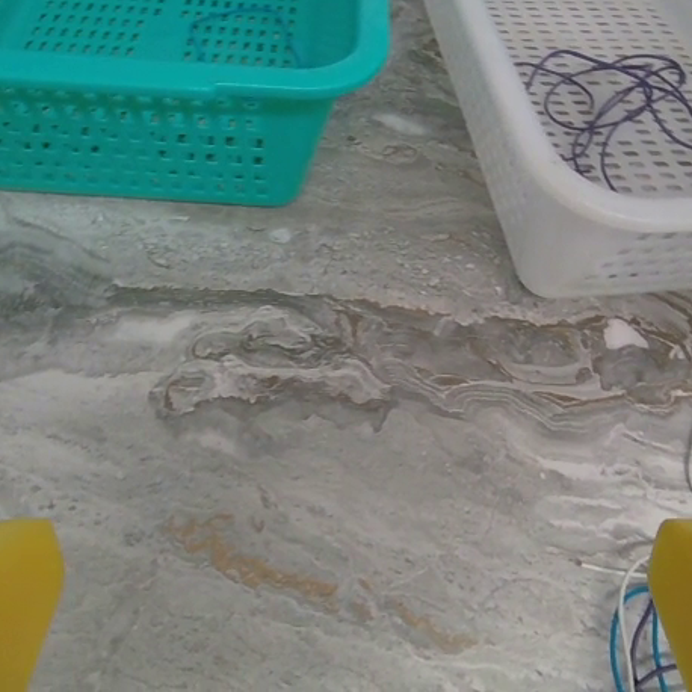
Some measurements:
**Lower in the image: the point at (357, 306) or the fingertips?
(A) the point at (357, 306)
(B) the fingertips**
(B) the fingertips

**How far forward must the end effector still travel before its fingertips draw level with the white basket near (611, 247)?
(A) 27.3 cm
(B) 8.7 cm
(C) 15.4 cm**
(C) 15.4 cm

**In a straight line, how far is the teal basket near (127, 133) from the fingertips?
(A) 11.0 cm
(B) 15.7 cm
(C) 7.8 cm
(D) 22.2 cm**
(D) 22.2 cm

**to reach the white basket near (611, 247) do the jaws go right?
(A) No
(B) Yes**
(B) Yes

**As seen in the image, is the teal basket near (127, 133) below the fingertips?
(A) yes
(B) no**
(B) no

